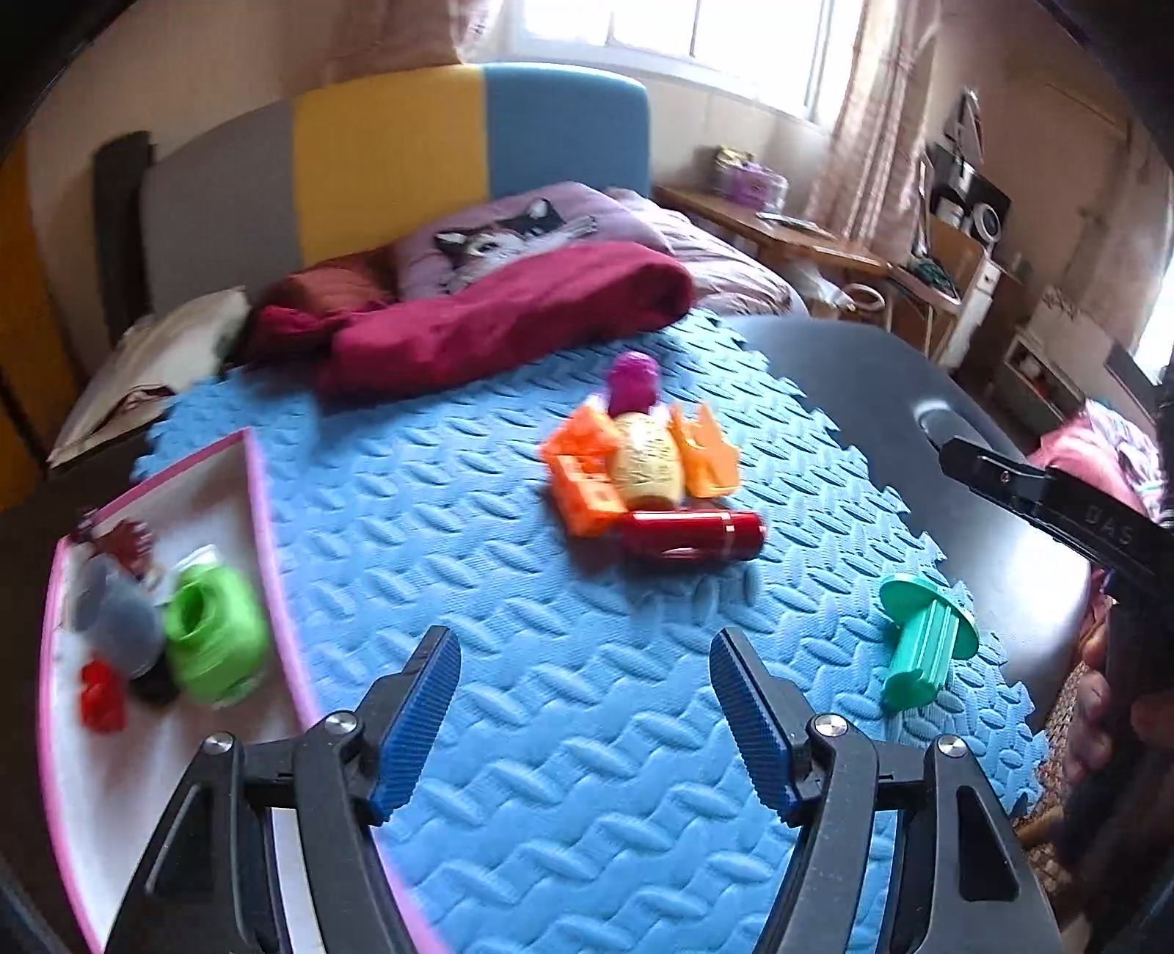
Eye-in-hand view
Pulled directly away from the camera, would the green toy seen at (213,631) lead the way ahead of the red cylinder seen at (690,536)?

No

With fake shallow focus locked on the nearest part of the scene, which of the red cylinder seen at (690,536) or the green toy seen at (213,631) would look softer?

The red cylinder

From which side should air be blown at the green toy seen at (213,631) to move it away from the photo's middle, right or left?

Right

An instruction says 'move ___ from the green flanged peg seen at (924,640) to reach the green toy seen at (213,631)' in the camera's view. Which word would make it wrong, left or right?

Right

